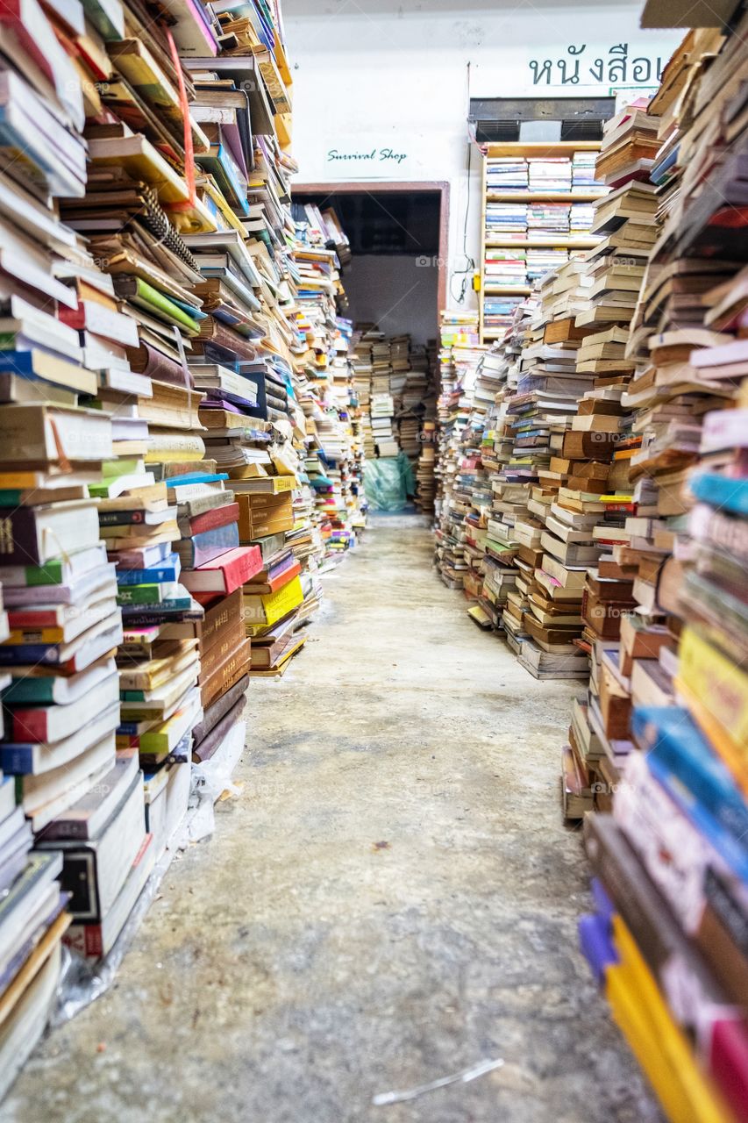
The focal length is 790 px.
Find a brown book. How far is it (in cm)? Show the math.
Location: (219, 709)
Endpoints: (193, 742), (248, 676)
Span in the image = √((248 - 193)² + (742 - 676)²) = 86 px
Actual span ≈ 15.7 cm
Depth = focal length × actual span / span in the image = 790 × 15.7 / 86 = 144.2 cm
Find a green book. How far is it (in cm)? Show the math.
Location: (155, 302)
Endpoints: (118, 282), (199, 329)
Span in the image = √((199 - 118)² + (329 - 282)²) = 94 px
Actual span ≈ 14.0 cm
Depth = focal length × actual span / span in the image = 790 × 14.0 / 94 = 117.7 cm
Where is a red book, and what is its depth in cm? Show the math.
Location: (224, 572)
Endpoints: (185, 588), (262, 556)
Span in the image = √((262 - 185)² + (588 - 556)²) = 83 px
Actual span ≈ 14.0 cm
Depth = focal length × actual span / span in the image = 790 × 14.0 / 83 = 133.3 cm
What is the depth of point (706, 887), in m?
0.66
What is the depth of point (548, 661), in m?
2.02
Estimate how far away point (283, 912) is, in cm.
104.5
